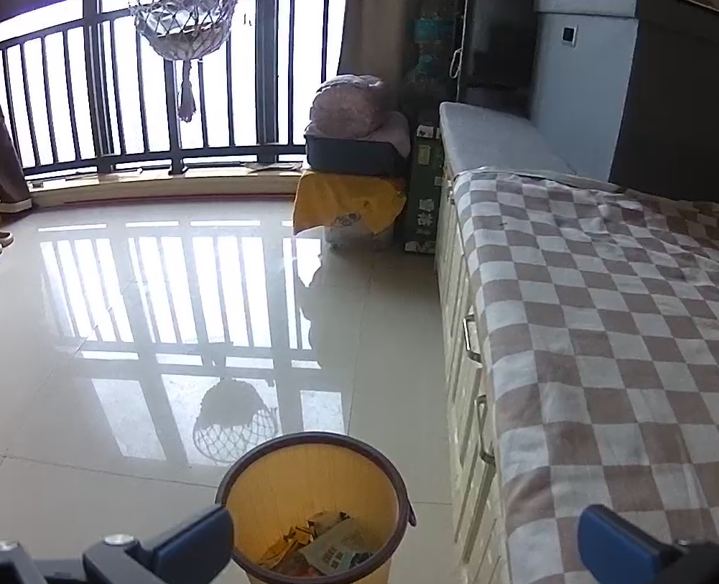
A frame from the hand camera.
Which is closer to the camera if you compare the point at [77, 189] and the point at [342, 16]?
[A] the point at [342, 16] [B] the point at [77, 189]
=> [A]
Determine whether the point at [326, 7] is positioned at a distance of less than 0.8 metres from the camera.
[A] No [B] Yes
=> [A]
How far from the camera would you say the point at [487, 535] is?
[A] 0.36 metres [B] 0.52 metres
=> [B]
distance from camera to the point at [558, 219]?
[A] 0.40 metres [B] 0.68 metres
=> [B]
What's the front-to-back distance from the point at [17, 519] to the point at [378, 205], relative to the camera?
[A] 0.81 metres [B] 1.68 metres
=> [A]
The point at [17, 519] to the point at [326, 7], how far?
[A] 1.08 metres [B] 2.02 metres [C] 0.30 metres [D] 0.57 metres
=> [B]
